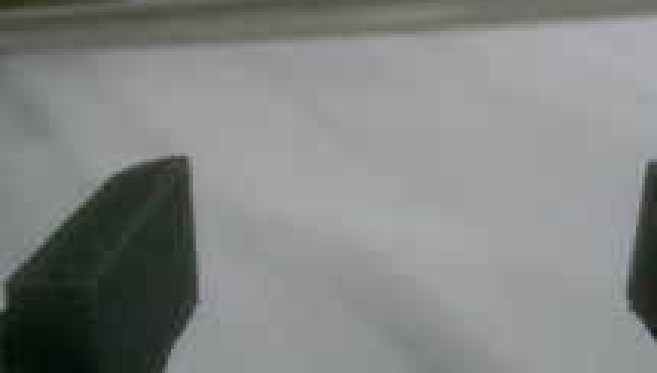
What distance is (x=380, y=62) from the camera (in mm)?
334

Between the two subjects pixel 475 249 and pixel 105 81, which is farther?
pixel 105 81

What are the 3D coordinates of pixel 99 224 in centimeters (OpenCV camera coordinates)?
(-2.8, 0.5, 8.2)

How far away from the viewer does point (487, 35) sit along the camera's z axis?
343 mm

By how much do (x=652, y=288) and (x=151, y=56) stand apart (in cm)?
30.0

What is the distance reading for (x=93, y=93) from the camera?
0.33 metres

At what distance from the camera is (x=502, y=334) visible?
0.23m

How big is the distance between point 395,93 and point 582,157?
9.1 centimetres

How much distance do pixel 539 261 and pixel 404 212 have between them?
0.181ft

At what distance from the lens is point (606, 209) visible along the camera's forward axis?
26.0 centimetres

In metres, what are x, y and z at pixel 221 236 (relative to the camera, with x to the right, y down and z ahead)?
(-0.042, 0.020, 0.266)

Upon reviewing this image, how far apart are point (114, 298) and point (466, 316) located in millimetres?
177

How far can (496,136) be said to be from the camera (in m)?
0.29

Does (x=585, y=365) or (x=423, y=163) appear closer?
(x=585, y=365)

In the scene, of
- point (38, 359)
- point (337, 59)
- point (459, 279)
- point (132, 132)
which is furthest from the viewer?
point (337, 59)

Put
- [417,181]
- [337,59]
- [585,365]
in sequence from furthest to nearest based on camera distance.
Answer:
1. [337,59]
2. [417,181]
3. [585,365]

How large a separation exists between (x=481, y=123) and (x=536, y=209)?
0.05 metres

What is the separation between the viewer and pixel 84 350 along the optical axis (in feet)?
0.23

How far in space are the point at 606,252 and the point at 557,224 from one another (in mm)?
21

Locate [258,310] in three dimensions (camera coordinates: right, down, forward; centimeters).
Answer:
(-2.5, 4.4, 24.3)

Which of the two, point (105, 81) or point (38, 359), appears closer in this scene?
point (38, 359)

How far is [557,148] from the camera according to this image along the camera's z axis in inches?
11.19

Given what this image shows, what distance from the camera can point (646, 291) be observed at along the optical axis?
0.342ft
